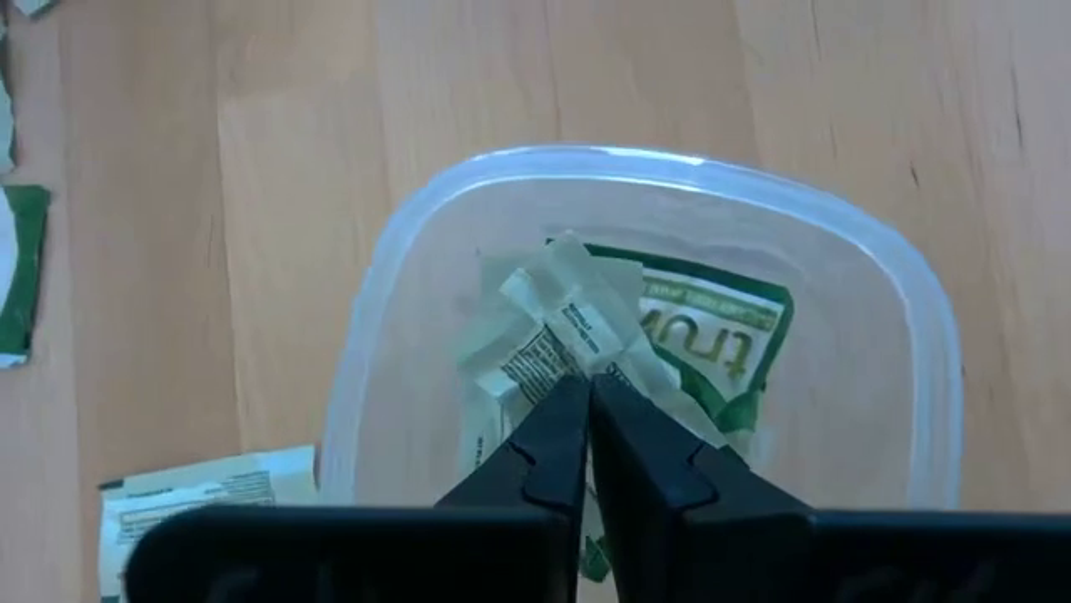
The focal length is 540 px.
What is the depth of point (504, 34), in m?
0.14
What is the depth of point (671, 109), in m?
0.13
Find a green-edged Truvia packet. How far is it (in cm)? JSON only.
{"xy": [24, 203], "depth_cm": 15.2}
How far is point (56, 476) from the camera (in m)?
0.15
